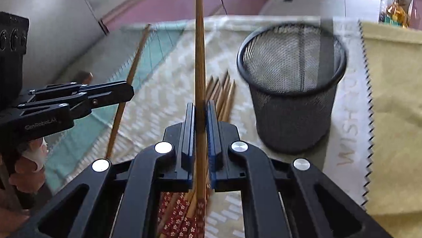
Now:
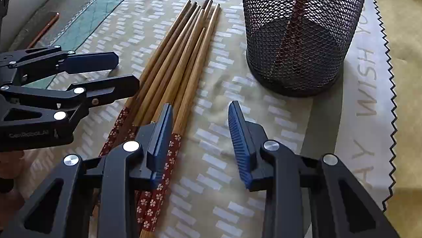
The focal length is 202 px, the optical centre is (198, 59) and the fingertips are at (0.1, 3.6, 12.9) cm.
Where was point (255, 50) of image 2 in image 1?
[260, 117]
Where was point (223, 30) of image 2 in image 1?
[239, 104]
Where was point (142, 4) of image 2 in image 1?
[172, 76]
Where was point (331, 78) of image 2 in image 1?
[320, 137]
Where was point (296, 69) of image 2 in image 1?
[292, 131]
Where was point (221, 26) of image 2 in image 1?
[237, 100]
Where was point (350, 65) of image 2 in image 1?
[335, 126]
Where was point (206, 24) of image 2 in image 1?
[226, 99]
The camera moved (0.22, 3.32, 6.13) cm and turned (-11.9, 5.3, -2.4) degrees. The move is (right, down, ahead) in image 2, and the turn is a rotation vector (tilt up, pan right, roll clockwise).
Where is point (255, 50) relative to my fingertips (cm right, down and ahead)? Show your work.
In image 1: (260, 117)
Lens distortion: too large to triangulate
Depth: about 12.9 cm
Right of the camera = (x - centre x) * depth / focal length = (255 - 198) * 12.9 / 202 = 3.6 cm
Down from the camera = (y - centre y) * depth / focal length = (50 - 59) * 12.9 / 202 = -0.6 cm
From the fingertips = (right, down, depth) - fingertips = (3.6, -0.6, 12.9) - (0.1, 3.6, 12.9) = (3.5, -4.2, 0.0) cm
Between the fingers? no
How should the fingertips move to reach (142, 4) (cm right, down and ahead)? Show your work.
In image 1: (172, 76)
Lens distortion: too large to triangulate
Depth: about 26.0 cm
Right of the camera: about -7.6 cm
Down from the camera: about -7.5 cm
From the fingertips = (right, down, depth) - fingertips = (-7.6, -7.5, 26.0) - (0.1, 3.6, 12.9) = (-7.7, -11.1, 13.1) cm
Between the fingers? no
